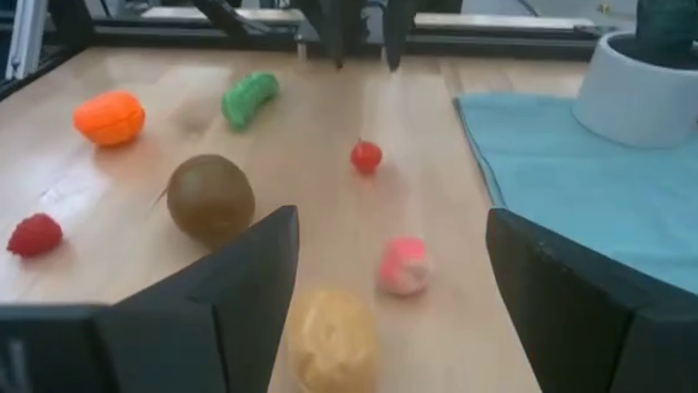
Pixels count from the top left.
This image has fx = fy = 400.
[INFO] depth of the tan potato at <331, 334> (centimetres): 18
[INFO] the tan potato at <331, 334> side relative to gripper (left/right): left
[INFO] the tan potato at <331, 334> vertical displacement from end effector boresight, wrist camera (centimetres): down: 7
